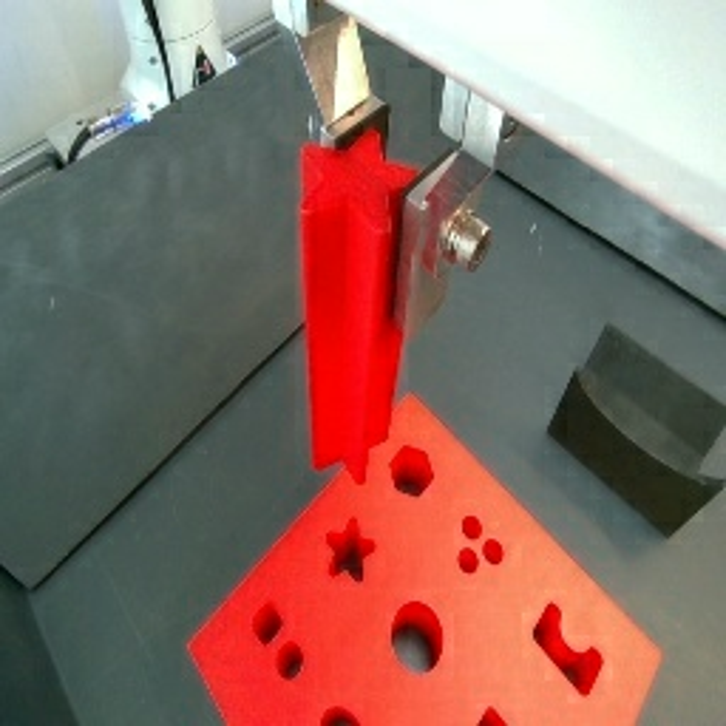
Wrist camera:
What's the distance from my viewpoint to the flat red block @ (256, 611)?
about 12.4 inches
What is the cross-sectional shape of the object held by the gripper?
The held object has a star-shaped cross-section.
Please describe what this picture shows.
A gripper holds a red, star-shaped prism above a red board with variously shaped holes, while a dark block with a curved face rests on a grey surface nearby.
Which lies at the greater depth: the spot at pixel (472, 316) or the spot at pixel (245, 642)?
the spot at pixel (472, 316)
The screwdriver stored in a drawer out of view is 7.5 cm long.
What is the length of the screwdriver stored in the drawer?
The screwdriver is 7.5 cm long.
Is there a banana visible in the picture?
No, there is no banana visible in the picture.
